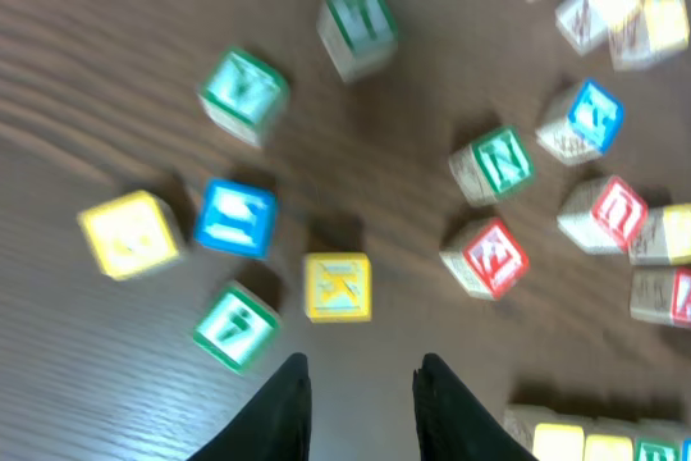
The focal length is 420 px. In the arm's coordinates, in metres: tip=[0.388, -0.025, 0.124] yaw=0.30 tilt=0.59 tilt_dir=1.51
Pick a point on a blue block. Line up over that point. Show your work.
Blue block: pixel (236, 219)
Going straight down, the gripper lands at: (300, 315)
Offset right in the image ≈ -0.034 m
Offset up in the image ≈ 0.047 m
Image right, in the arm's axes = (cos(yaw), sin(yaw)) = (cos(0.30), sin(0.30)) = (0.955, 0.296)
Image up, in the arm's axes = (-sin(yaw), cos(yaw)) = (-0.296, 0.955)
Move = offset right × image right + offset up × image up = -0.034 × (0.955, 0.296) + 0.047 × (-0.296, 0.955) = (-0.046, 0.035) m
New position = tip + move = (0.388, -0.025) + (-0.046, 0.035) = (0.342, 0.010) m
Distance to move = √((-0.046)² + 0.035²) = 0.058 m
Lined up before moving (within 0.02 m)? 0.058 ≥ 0.02, so no
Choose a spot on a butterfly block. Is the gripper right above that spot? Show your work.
Butterfly block: pixel (582, 119)
Going straight down, the gripper lands at: (300, 315)
Offset right in the image ≈ 0.154 m
Offset up in the image ≈ 0.110 m
Image right, in the arm's axes = (cos(yaw), sin(yaw)) = (cos(0.30), sin(0.30)) = (0.955, 0.296)
Image up, in the arm's axes = (-sin(yaw), cos(yaw)) = (-0.296, 0.955)
Move = offset right × image right + offset up × image up = 0.154 × (0.955, 0.296) + 0.110 × (-0.296, 0.955) = (0.115, 0.151) m
New position = tip + move = (0.388, -0.025) + (0.115, 0.151) = (0.503, 0.126) m
Distance to move = √(0.115² + 0.151²) = 0.190 m
Lined up (within 0.02 m)? 0.190 ≥ 0.02, so no
